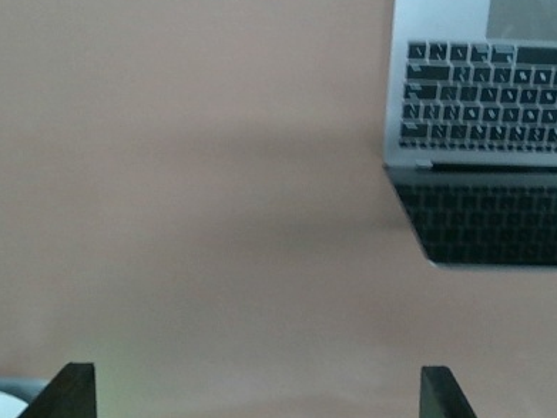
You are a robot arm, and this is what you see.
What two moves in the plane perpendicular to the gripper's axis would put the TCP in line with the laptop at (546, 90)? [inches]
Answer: 9.6 to the right, then 4.1 up
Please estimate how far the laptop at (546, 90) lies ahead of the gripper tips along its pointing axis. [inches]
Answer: 14.1
